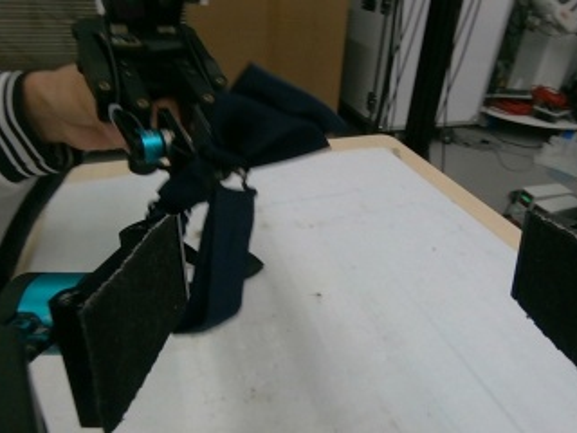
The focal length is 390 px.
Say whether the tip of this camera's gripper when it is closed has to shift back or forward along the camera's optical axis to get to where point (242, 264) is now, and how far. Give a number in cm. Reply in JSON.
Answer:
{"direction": "forward", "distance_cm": 5.8}

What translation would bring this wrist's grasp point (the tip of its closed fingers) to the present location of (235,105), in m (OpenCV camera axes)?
(-0.033, -0.045, 0.026)

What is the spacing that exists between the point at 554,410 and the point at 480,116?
268.1cm

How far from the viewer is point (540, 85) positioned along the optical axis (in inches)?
102.50

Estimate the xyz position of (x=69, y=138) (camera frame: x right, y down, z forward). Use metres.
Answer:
(-0.164, -0.059, 0.301)

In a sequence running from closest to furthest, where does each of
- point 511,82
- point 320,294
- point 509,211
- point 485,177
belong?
point 320,294
point 509,211
point 485,177
point 511,82

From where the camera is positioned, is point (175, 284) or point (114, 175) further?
point (114, 175)

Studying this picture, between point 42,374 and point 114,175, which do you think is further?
point 114,175

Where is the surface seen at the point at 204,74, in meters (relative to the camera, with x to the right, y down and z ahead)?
(-0.050, -0.085, 0.236)

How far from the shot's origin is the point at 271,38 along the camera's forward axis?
1.80 meters

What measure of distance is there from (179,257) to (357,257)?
0.35 metres

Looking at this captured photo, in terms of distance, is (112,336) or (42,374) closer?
(112,336)

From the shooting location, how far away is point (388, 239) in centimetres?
45.5

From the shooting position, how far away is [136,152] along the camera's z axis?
19.7 cm

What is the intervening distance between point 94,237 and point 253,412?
0.909 feet

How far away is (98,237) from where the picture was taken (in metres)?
0.44

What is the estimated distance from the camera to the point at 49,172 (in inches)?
12.48

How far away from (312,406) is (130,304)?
24.7 centimetres

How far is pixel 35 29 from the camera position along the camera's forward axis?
5.855 feet

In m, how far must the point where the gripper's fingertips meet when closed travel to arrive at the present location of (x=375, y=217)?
0.39

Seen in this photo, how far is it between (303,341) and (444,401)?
0.12 m

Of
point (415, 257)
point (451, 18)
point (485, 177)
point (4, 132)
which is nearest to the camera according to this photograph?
point (4, 132)

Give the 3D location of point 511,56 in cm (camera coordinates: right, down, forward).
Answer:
(156.7, -112.4, 266.1)

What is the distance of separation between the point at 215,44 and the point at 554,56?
89.60 inches

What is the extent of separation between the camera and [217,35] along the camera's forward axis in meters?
1.72

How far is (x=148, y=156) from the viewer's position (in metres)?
0.19

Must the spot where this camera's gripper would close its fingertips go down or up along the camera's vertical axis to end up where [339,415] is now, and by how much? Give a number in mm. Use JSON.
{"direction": "down", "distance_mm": 136}
